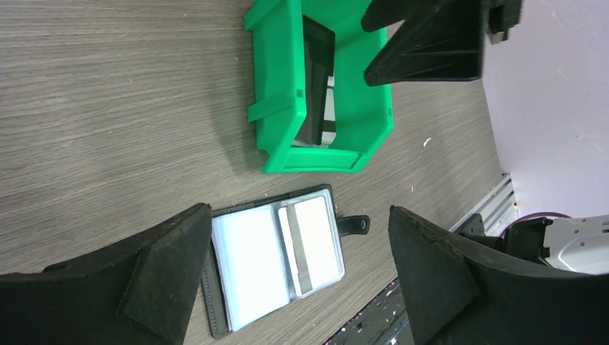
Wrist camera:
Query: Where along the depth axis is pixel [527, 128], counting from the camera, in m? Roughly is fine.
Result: about 0.65 m
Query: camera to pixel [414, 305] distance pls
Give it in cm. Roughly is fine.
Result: about 11 cm
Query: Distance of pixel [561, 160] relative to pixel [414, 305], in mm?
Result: about 716 mm
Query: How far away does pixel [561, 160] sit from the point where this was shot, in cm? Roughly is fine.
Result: about 63 cm
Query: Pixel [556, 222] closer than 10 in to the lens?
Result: no
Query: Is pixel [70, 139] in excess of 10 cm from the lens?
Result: yes
